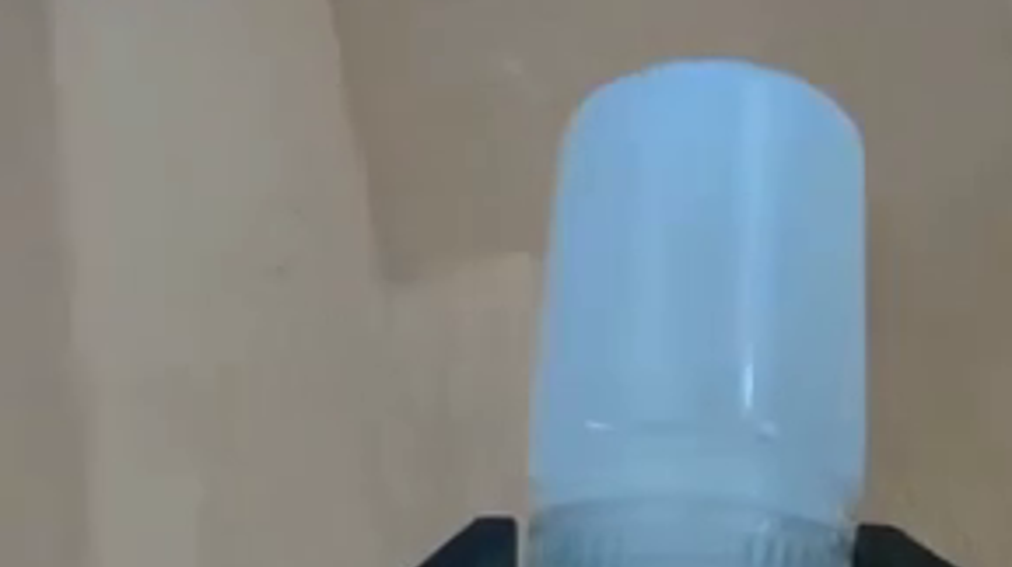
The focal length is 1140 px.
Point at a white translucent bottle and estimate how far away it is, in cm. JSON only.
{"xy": [698, 400], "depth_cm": 10.2}
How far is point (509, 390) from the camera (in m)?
0.148
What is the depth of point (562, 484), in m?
0.105
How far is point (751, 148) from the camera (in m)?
0.111
